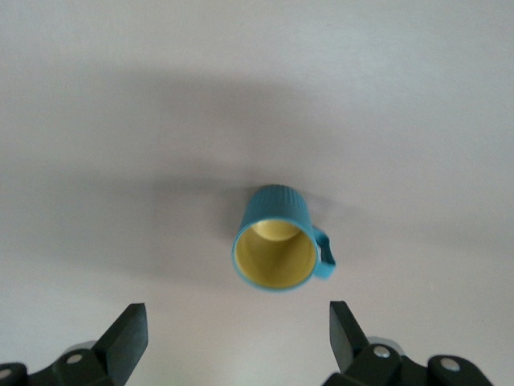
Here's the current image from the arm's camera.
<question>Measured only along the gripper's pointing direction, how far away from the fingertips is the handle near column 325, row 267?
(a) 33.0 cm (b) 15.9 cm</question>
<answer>(b)</answer>
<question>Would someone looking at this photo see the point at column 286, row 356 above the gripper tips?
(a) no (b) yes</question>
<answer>(a)</answer>
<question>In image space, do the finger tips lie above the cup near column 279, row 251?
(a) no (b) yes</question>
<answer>(a)</answer>
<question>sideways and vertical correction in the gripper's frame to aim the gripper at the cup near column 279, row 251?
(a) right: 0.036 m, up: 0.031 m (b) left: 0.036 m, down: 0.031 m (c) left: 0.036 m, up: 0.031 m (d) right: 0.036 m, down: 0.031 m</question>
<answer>(d)</answer>
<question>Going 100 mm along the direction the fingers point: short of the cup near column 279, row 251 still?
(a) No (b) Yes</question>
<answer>(b)</answer>
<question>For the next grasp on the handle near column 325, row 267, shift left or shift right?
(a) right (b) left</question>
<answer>(a)</answer>
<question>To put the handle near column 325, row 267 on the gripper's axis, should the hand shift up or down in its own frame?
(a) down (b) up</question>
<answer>(a)</answer>
